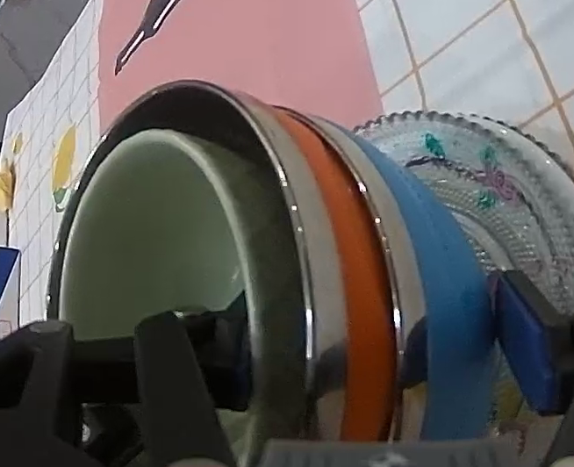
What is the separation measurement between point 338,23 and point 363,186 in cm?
19.7

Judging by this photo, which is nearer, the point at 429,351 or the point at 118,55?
the point at 429,351

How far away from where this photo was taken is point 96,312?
0.176 m

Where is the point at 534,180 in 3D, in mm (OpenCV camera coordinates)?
(72, -15, 183)

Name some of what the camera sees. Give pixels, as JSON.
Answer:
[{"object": "glass plate", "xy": [544, 189]}]

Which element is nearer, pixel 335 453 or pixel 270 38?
pixel 335 453

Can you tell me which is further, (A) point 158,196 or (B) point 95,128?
(B) point 95,128

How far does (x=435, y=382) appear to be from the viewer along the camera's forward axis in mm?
117

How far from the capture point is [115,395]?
0.100 m

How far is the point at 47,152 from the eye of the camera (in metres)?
0.667

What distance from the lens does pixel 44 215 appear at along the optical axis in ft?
2.122

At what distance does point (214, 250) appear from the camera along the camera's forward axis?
174 mm

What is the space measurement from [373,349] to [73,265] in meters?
0.098

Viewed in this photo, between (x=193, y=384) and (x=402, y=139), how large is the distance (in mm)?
164

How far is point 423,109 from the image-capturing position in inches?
9.79

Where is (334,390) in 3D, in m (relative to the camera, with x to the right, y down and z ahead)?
(0.007, 0.026, 0.107)

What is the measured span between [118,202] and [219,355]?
0.077 metres

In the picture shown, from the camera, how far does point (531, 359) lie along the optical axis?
0.338 feet
